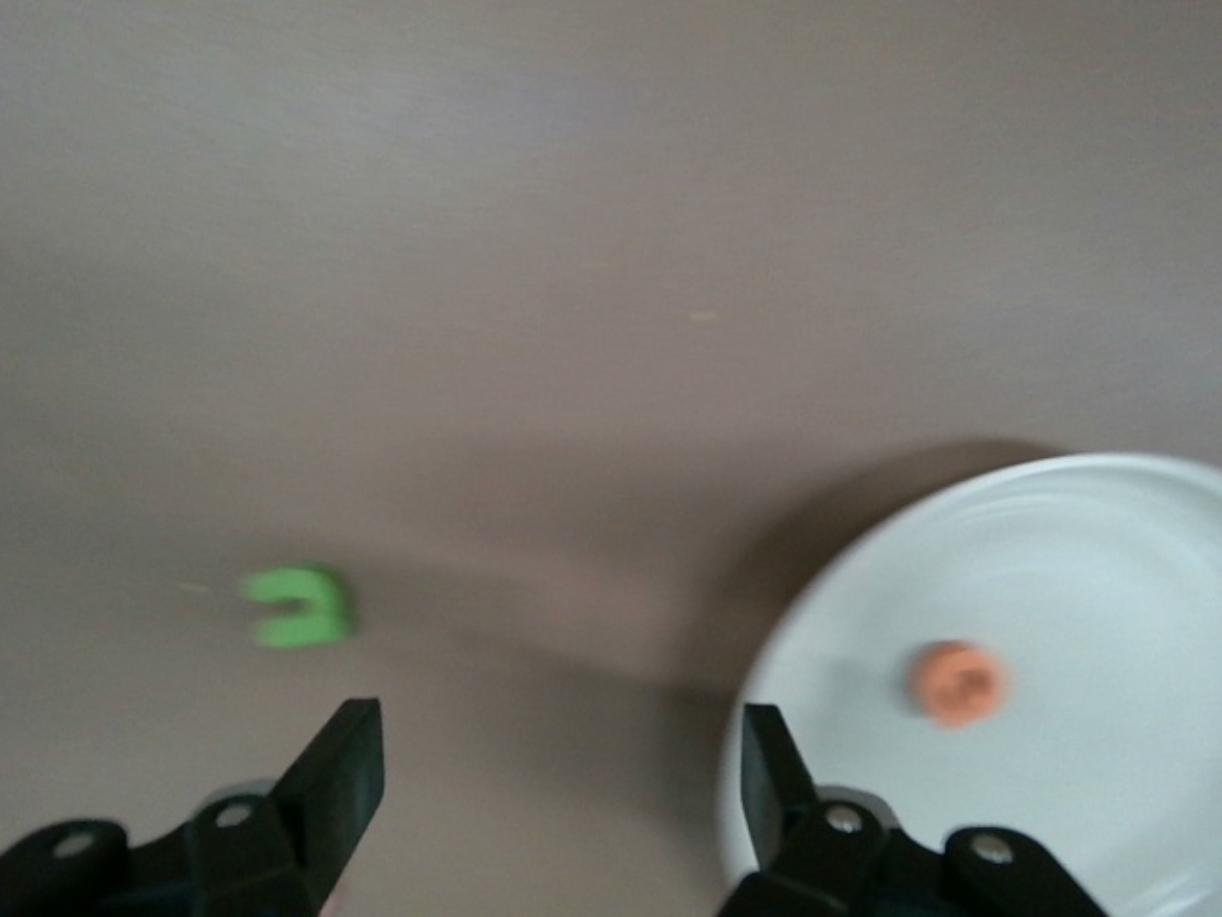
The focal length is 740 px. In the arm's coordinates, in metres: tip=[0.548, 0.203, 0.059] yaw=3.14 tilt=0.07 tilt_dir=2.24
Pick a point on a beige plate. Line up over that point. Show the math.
Beige plate: at (1108, 572)
Spot straight below the gripper: (569, 620)
Error right in the picture ≈ 0.167 m
Error up in the picture ≈ 0.012 m
Picture right, in the arm's axes = (cos(yaw), sin(yaw)) = (cos(3.14), sin(3.14)) = (-1.000, 0.002)
Picture up, in the arm's axes = (-sin(yaw), cos(yaw)) = (-0.002, -1.000)
Move = error right × picture right + error up × picture up = 0.167 × (-1.000, 0.002) + 0.012 × (-0.002, -1.000) = (-0.167, -0.012) m
Goal = tip + move = (0.548, 0.203) + (-0.167, -0.012) = (0.381, 0.191) m
Distance to move = √((-0.167)² + (-0.012)²) = 0.167 m
Lined up to begin with (within 0.02 m)? 0.167 ≥ 0.02, so no
